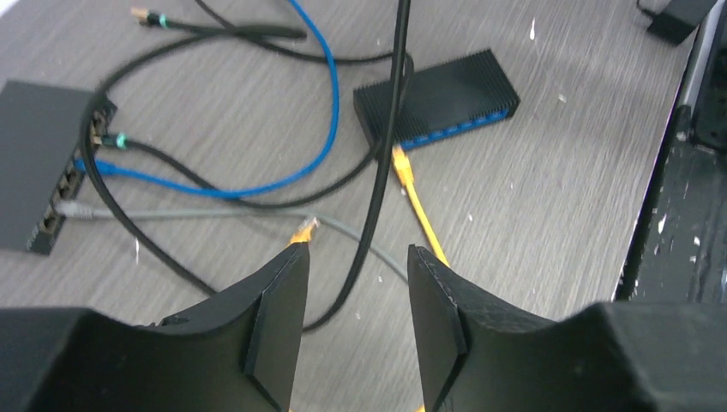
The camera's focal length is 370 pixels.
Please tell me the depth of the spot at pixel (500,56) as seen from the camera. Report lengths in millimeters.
The spot at pixel (500,56) appears at a camera distance of 382 millimeters.
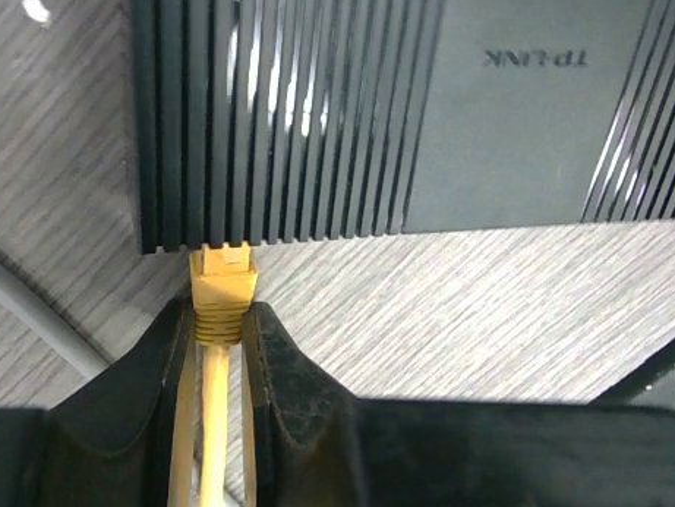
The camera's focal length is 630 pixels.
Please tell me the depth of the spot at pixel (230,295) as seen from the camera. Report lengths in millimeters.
The spot at pixel (230,295) appears at a camera distance of 133 millimeters.
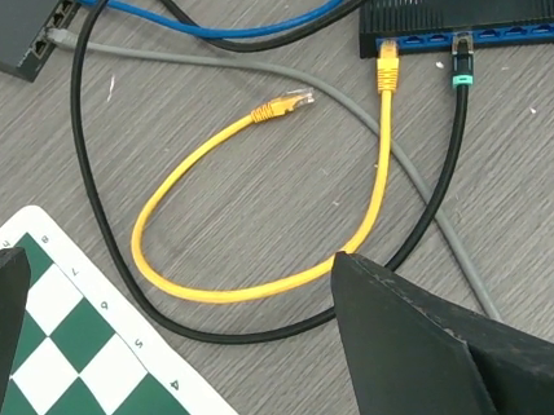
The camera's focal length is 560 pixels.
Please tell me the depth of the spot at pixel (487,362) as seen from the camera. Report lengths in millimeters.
The spot at pixel (487,362) appears at a camera distance of 80 millimeters.
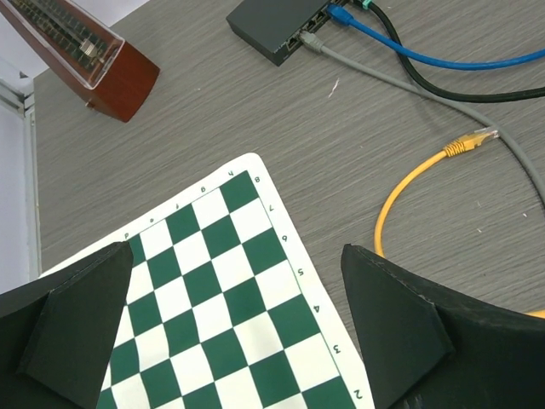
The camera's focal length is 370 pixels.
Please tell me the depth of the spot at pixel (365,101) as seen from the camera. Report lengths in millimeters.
The spot at pixel (365,101) appears at a camera distance of 389 millimeters.
